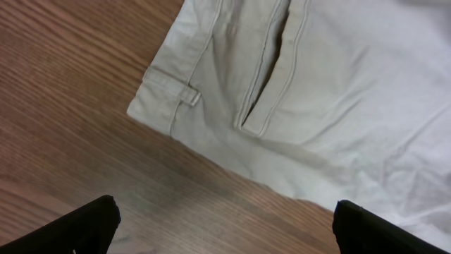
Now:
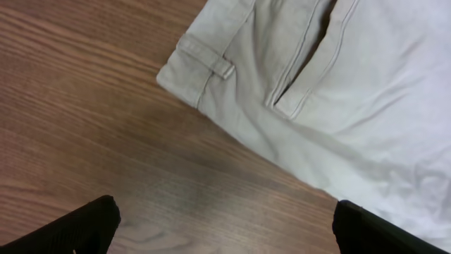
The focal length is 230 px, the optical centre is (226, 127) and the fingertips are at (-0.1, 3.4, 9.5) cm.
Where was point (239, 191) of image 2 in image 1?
[213, 206]
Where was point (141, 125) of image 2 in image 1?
[127, 124]
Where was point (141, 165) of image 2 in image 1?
[118, 164]
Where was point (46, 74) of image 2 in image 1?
[37, 54]
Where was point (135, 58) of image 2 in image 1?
[135, 58]
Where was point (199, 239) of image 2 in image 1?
[164, 249]
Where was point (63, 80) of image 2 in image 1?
[54, 63]
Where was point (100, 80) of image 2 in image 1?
[94, 71]
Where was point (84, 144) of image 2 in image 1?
[63, 133]
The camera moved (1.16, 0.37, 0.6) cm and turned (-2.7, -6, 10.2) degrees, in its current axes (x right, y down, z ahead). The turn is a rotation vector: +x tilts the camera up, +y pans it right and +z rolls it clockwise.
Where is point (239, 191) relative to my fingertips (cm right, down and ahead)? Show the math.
In image 1: (213, 206)
Lens distortion: small
Without the rotation = (213, 206) rotated by (2.7, 6, -10.2) degrees = (250, 193)
Parallax in x = 250 - 239 = 11 px
Pixels from centre = 250 - 226 = 24 px
Depth = (focal length · move right - pixels from centre · move ahead) / parallax = (230 · 1.16 - 24 · 0.6) / 11 = (266.8 - 14.4) / 11 = 252.4 / 11 = 22.9 cm
Right of the camera = (x - centre x) · depth / focal length = (239 - 226) · 22.9 / 230 = 1.3 cm
Down from the camera = (y - centre y) · depth / focal length = (191 - 127) · 22.9 / 230 = 6.4 cm
From the fingertips = (right, down, depth) - fingertips = (1.3, 6.4, 22.9) - (-0.1, 3.4, 9.5) = (1.4, 3.0, 13.4) cm
Would closing now pinch that exact spot? no
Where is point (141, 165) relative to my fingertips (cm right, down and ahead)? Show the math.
In image 1: (118, 164)
Lens distortion: small
Without the rotation = (118, 164) rotated by (2.7, 6, -10.2) degrees = (154, 167)
Parallax in x = 154 - 141 = 13 px
Pixels from centre = 154 - 226 = -72 px
Depth = (focal length · move right - pixels from centre · move ahead) / parallax = (230 · 1.16 - (-72) · 0.6) / 13 = (266.8 - (-43.2)) / 13 = 310 / 13 = 23.8 cm
Right of the camera = (x - centre x) · depth / focal length = (141 - 226) · 23.8 / 230 = -8.8 cm
Down from the camera = (y - centre y) · depth / focal length = (165 - 127) · 23.8 / 230 = 3.9 cm
From the fingertips = (right, down, depth) - fingertips = (-8.8, 3.9, 23.8) - (-0.1, 3.4, 9.5) = (-8.7, 0.5, 14.3) cm
Would closing now pinch that exact spot? no
